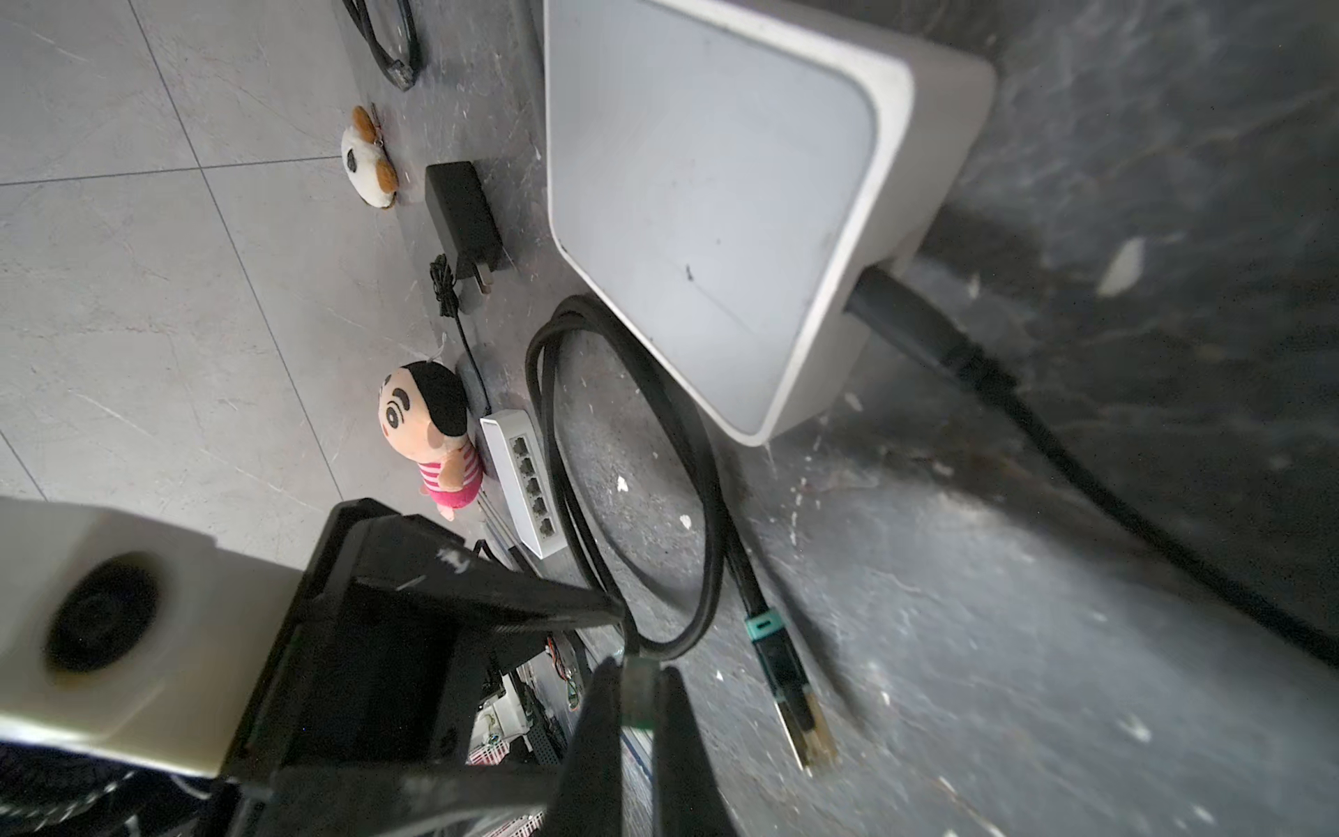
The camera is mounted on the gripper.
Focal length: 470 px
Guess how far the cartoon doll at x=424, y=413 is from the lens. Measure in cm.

roughly 50.1 cm

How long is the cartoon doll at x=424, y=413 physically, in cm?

roughly 18.8 cm

